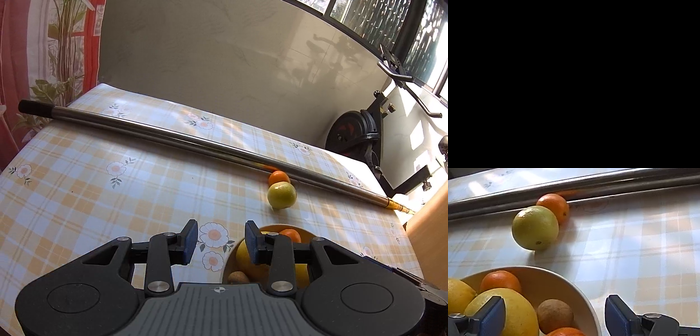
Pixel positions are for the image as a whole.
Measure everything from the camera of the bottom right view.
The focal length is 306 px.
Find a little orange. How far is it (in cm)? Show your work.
Location: (554, 206)
Edge pixels: (543, 196), (567, 215)
Size in pixels = sqrt((567 - 543)^2 + (215 - 196)^2) = 31 px
Actual size: about 3.6 cm
Depth = focal length * actual size / size in pixels = 306 * 3.6 / 31 = 35.5 cm
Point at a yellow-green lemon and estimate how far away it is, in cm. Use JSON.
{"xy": [535, 227], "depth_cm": 30.3}
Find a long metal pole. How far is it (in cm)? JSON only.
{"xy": [650, 178], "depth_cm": 32.7}
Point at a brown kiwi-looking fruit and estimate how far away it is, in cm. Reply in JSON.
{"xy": [555, 315], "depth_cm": 21.1}
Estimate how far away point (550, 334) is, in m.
0.186
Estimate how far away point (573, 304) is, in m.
0.221
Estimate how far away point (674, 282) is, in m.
0.228
